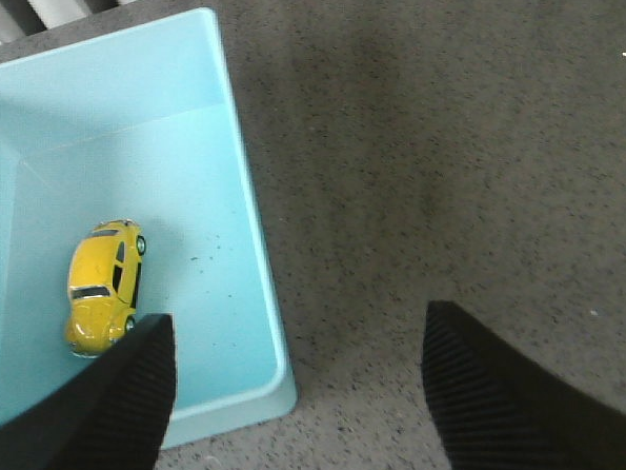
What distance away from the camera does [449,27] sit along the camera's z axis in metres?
0.51

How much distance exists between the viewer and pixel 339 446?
0.35 m

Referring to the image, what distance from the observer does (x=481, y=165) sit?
16.99 inches

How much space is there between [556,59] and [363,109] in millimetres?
183

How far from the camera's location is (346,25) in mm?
534

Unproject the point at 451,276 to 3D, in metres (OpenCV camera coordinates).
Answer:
(0.104, 0.031, 0.391)

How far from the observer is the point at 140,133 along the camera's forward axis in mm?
499

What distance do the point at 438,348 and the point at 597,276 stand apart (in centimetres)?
32.0

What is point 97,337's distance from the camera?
37.8 cm

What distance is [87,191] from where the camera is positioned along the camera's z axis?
0.47m

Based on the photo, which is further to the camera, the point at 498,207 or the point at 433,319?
the point at 498,207

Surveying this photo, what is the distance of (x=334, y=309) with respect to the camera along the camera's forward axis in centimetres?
39.1

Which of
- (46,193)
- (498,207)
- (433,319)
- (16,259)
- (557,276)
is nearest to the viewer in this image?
(433,319)

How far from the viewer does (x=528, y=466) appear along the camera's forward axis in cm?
7.4

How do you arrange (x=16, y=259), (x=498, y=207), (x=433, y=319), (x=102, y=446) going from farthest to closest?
(x=16, y=259) > (x=498, y=207) > (x=433, y=319) > (x=102, y=446)

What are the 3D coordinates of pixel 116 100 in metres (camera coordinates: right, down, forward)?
(-0.181, -0.123, 0.472)

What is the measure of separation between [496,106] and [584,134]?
0.246ft

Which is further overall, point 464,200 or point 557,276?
point 464,200

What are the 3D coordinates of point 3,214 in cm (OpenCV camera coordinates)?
(-27.3, -1.8, 45.9)

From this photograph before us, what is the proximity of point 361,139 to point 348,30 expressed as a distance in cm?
14.4

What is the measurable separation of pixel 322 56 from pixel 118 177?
232 millimetres

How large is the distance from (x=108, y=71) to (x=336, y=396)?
32.6cm

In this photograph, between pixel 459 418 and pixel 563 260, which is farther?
pixel 563 260
